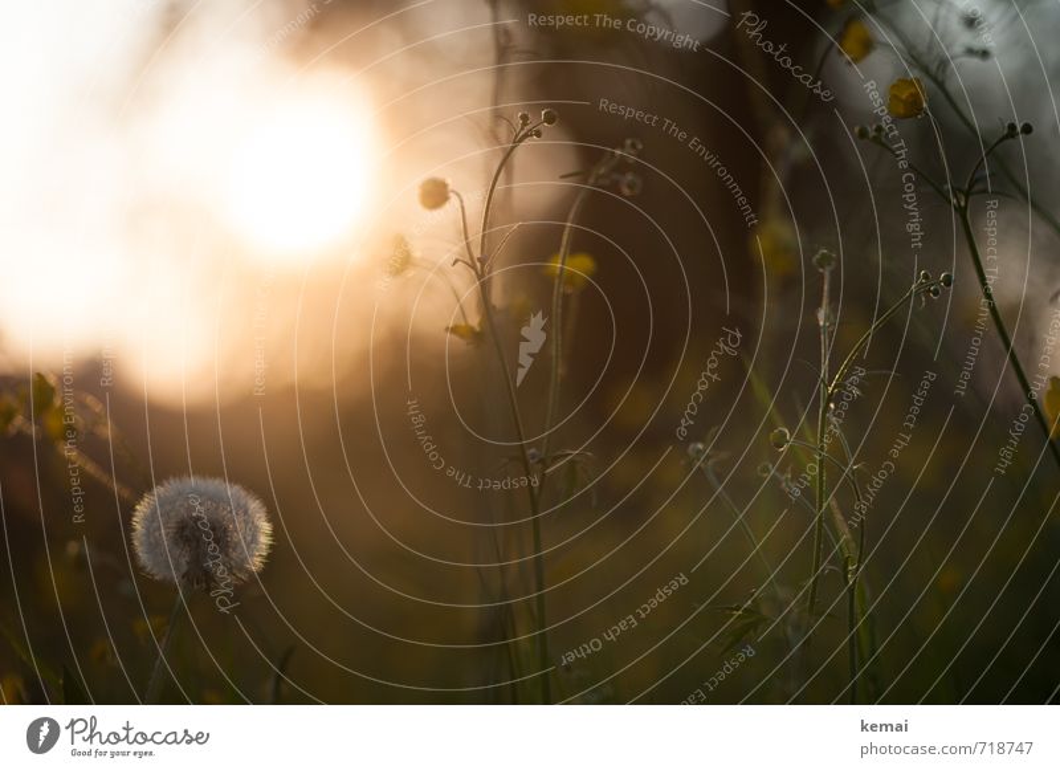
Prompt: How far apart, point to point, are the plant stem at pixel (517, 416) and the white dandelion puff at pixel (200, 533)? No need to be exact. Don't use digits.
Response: one hundred eleven millimetres

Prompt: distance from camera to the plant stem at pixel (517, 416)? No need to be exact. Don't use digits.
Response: five hundred eighteen millimetres

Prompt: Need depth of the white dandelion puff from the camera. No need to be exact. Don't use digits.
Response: four hundred ninety-six millimetres

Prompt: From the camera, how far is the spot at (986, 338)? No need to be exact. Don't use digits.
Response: five hundred sixty millimetres

